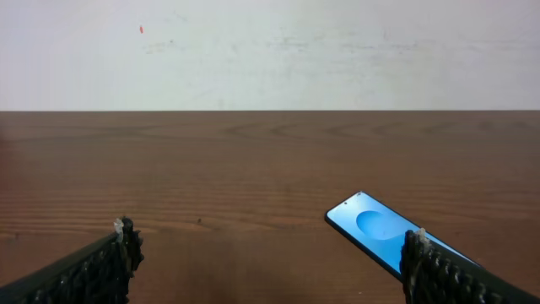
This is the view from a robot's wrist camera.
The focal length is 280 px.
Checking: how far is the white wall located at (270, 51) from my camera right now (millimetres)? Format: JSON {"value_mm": 550}
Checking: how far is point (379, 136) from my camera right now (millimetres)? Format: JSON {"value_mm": 525}
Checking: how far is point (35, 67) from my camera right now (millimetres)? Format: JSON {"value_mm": 534}
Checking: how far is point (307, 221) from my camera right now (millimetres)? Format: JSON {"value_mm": 331}
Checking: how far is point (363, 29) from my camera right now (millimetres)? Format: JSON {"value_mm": 544}
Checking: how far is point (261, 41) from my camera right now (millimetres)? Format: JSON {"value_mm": 540}
